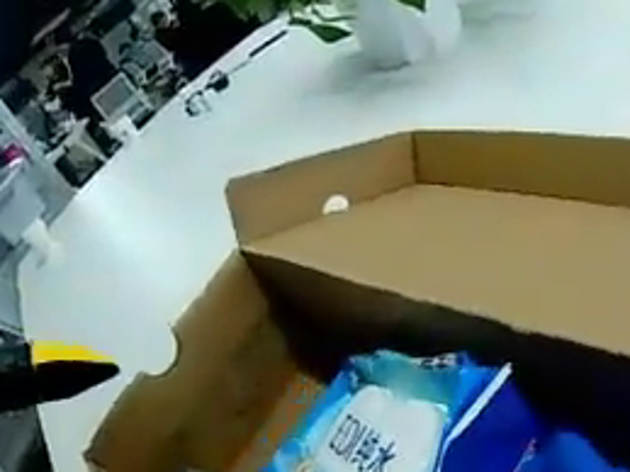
Give me the range from the camera to pixel column 142, row 32. Answer in millimeters.

5857 millimeters

Give me the range from the camera to pixel column 83, row 25. Answer in millimeters.

5623 millimeters

Give me the range from the camera to pixel column 477, row 32. Answer in millimeters.

592 millimeters

Give me the range from the camera to pixel column 533, row 356. Answer in millimeters.

148 millimeters

Give me the range from the camera to pixel column 417, row 426. Answer in millimeters.

138 millimeters

Give me the range from the camera to pixel column 380, row 470. Answer in millimeters.

135 millimeters

Q: distance between pixel column 142, row 32 and pixel column 533, row 356? Answer in millimeters.

6681 millimeters

